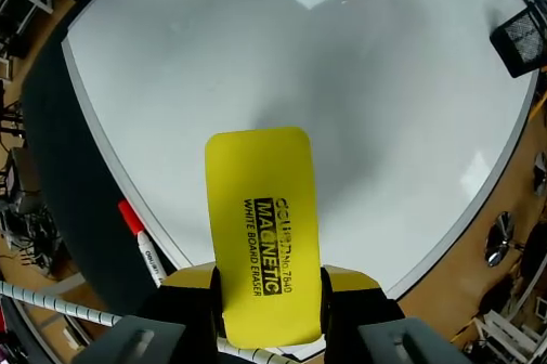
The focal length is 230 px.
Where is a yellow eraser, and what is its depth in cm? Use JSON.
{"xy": [259, 171], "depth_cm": 9.9}
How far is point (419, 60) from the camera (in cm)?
17.9
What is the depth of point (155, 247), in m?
0.199
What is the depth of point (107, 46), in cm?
20.4
